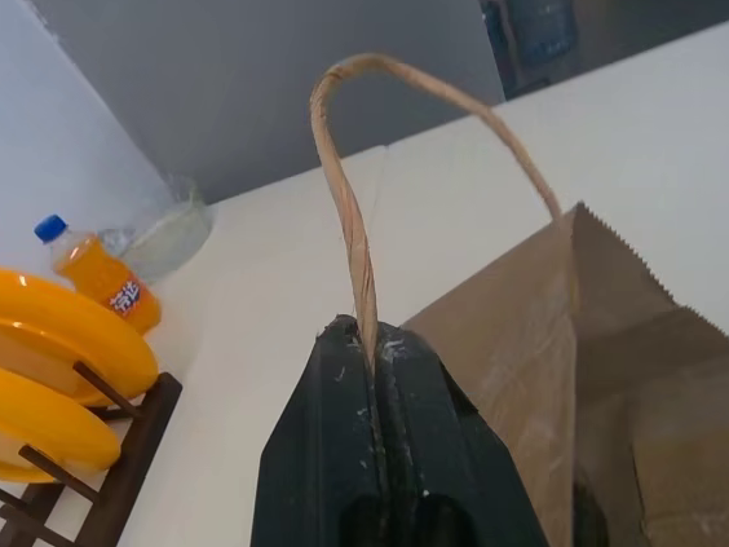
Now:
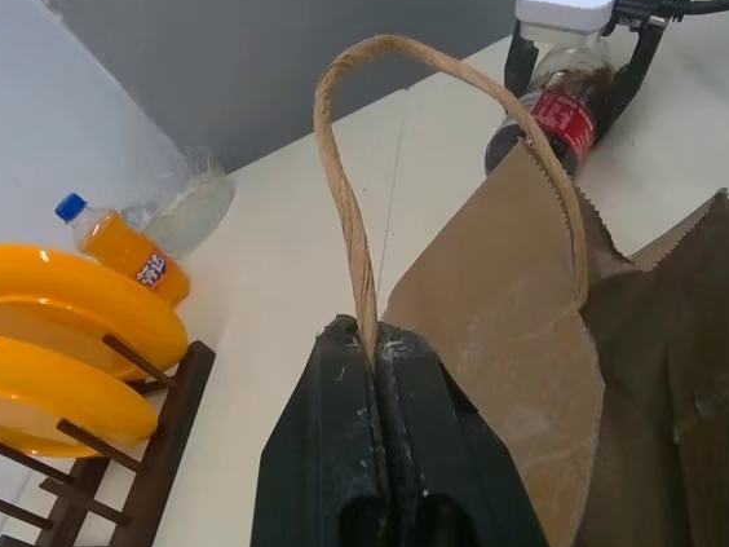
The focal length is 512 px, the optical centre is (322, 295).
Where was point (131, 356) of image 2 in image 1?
[99, 384]
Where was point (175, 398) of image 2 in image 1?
[139, 428]
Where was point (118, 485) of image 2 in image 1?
[71, 514]
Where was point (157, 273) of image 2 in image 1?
[130, 300]
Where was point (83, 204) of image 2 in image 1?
[64, 227]
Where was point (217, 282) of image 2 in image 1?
[190, 313]
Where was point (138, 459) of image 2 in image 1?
[96, 489]
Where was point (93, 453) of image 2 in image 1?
[50, 479]
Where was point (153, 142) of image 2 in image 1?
[136, 168]
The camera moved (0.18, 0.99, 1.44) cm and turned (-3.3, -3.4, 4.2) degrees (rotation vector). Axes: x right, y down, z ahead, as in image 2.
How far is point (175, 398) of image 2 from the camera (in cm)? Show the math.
In image 1: (139, 428)
Lens distortion: small
With the camera's turn undone = (139, 428) rotated by (3.3, 3.4, -4.2) degrees = (184, 406)
Shift in x = 184 − 175 = 9 px, too small to triangulate
Estimated depth ≈ 41.2 cm
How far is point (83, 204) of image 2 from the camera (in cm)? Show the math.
In image 1: (64, 227)
Lens distortion: small
With the camera's turn undone = (64, 227) rotated by (3.3, 3.4, -4.2) degrees = (94, 217)
Shift in y = 217 − 204 = 13 px
Pixels from centre = 217 − 295 = -78 px
Depth = (focal length × move down − pixels from centre × move ahead) / shift = (512 × 0.99 − (-78) × 1.44) / 13 = (506.88 − (-112.32)) / 13 = 619.2 / 13 = 47.6 cm
